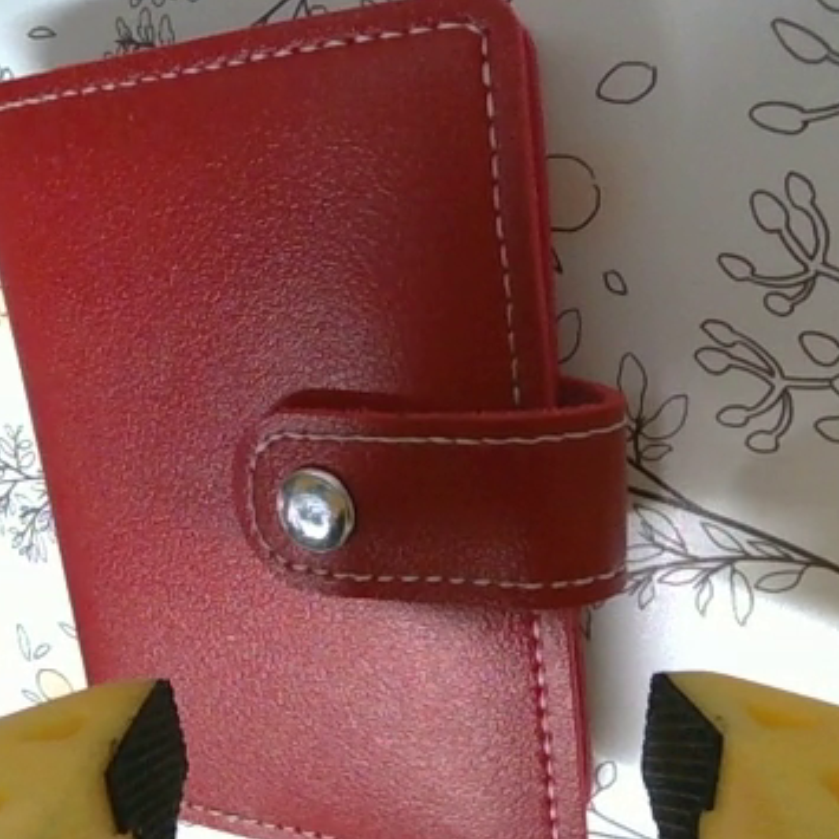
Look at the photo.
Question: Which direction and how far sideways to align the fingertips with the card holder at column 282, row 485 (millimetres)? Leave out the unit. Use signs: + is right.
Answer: -15

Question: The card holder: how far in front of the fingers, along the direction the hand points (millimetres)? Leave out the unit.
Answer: 18

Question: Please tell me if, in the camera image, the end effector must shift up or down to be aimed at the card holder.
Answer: up

